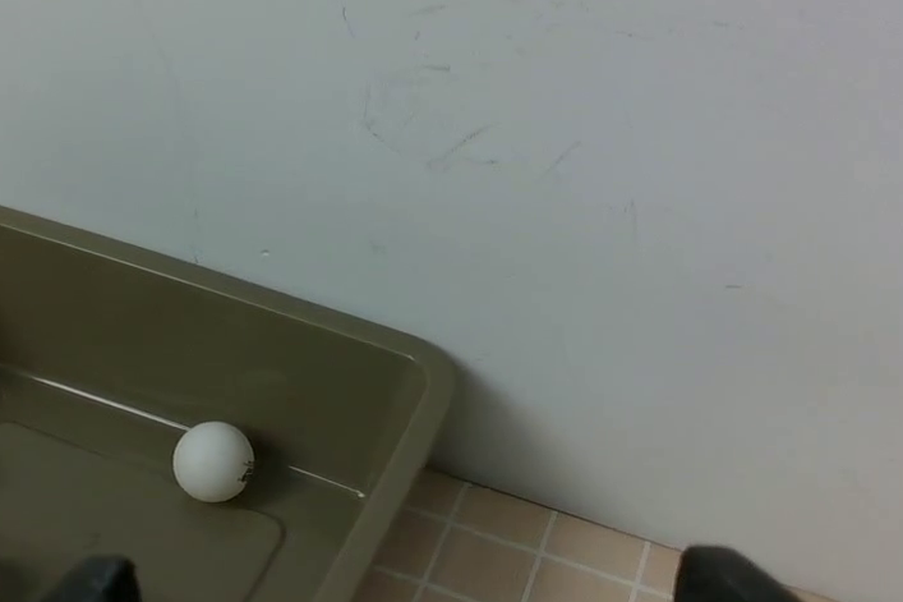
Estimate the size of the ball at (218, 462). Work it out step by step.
Real span ≈ 4.0 cm
Edge pixels: (173, 462), (254, 462)
Span in pixels = 254 - 173 = 81 px
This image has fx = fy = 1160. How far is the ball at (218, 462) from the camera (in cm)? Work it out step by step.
Distance from the camera = focal length · real span / span in pixels = 1160 · 4.0 / 81 = 57.3 cm
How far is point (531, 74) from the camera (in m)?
0.448
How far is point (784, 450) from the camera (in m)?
0.522
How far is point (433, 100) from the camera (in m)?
0.472
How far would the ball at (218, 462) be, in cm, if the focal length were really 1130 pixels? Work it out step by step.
Distance from the camera = focal length · real span / span in pixels = 1130 · 4.0 / 81 = 55.8 cm
